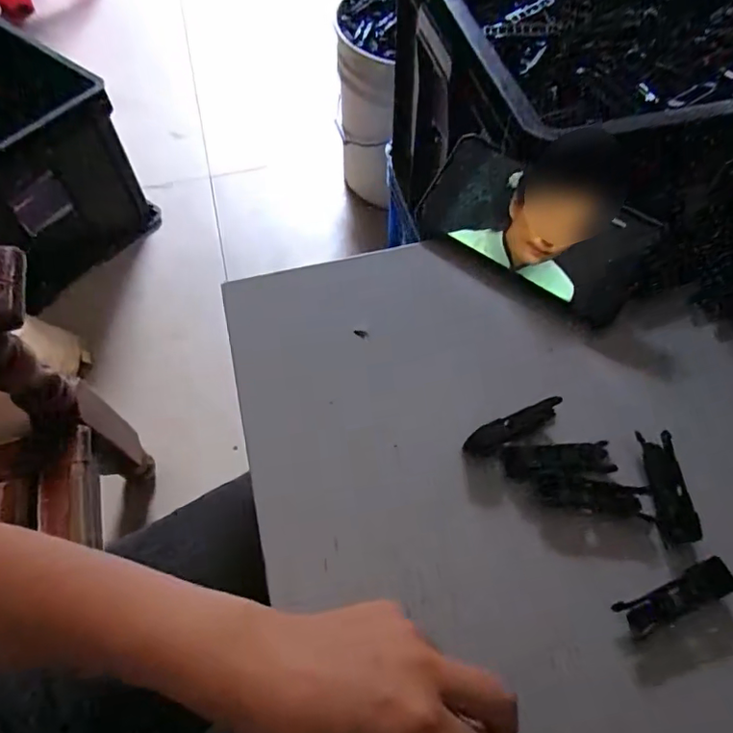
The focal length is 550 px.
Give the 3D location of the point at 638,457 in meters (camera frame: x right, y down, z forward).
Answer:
(0.166, 0.056, 0.336)

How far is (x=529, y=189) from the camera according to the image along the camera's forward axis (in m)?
0.404

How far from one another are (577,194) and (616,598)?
26.8 cm

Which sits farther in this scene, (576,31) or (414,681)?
(576,31)

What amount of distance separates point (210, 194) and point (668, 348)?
3.886 ft

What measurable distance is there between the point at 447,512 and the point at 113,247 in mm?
1148

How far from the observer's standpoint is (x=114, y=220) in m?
1.191

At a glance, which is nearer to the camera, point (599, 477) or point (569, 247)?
point (599, 477)

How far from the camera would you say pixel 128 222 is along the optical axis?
119.9 cm

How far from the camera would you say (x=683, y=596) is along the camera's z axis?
0.293 m

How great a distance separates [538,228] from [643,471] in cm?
18.2

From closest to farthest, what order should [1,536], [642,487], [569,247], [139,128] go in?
[1,536], [642,487], [569,247], [139,128]

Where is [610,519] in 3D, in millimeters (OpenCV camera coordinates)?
(141, 89, 318)

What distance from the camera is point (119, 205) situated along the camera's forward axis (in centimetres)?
116.6

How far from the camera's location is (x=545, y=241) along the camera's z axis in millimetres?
401

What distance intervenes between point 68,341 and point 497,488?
0.959 meters

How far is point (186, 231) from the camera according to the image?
134.2 centimetres

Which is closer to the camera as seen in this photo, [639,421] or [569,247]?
[639,421]

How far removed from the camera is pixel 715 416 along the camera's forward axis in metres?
0.343

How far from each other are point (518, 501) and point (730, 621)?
4.72 inches

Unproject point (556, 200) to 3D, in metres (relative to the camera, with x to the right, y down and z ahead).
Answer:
(0.137, -0.120, 0.396)

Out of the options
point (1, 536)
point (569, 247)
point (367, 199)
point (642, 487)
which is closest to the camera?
point (1, 536)

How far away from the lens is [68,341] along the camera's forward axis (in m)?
1.034
